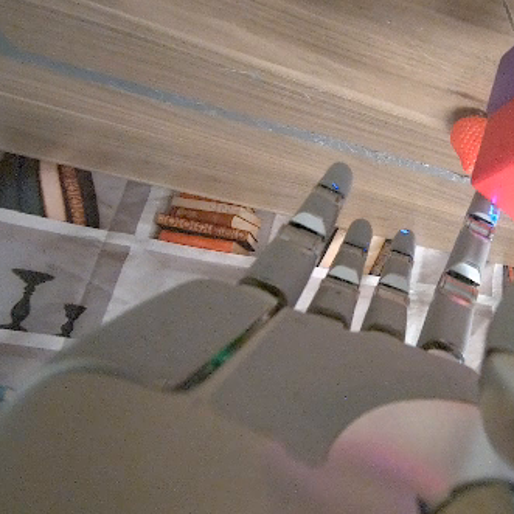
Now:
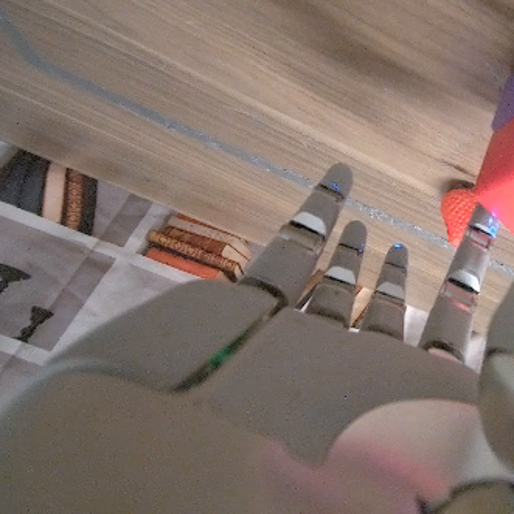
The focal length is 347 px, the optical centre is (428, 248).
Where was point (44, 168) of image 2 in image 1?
[34, 168]
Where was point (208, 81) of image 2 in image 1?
[202, 44]
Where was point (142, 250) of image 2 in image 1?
[153, 234]
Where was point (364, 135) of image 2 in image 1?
[367, 76]
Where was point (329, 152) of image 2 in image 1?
[334, 101]
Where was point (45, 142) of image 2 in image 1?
[30, 139]
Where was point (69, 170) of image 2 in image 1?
[60, 165]
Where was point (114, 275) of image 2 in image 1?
[132, 263]
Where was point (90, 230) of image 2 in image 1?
[98, 223]
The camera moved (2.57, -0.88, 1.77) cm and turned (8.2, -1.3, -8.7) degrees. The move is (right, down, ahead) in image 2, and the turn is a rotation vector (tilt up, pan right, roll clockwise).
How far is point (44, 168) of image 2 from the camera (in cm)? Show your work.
Match in image 1: (34, 168)
Lens distortion: small, but non-square pixels can throw off triangulation
Estimated depth ≈ 51.3 cm
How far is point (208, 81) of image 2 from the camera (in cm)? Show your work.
Match in image 1: (202, 44)
Lens distortion: small, but non-square pixels can throw off triangulation
Estimated depth ≈ 27.4 cm
